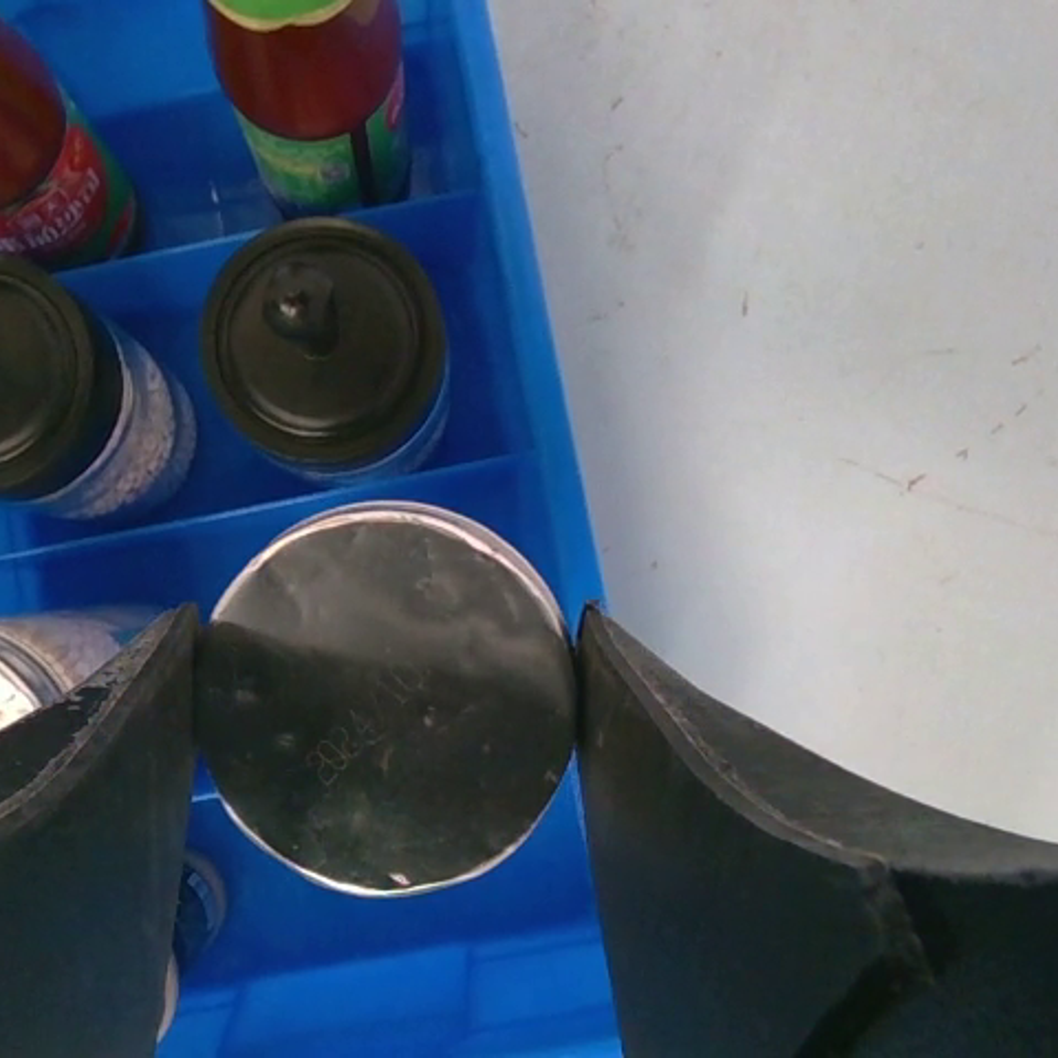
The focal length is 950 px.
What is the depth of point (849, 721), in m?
0.34
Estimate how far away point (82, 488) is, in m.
0.27
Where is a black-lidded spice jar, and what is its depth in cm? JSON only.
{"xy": [325, 318], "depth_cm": 20.1}
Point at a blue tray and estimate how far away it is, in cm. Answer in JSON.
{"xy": [459, 970], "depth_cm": 31.9}
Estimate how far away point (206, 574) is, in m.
0.34
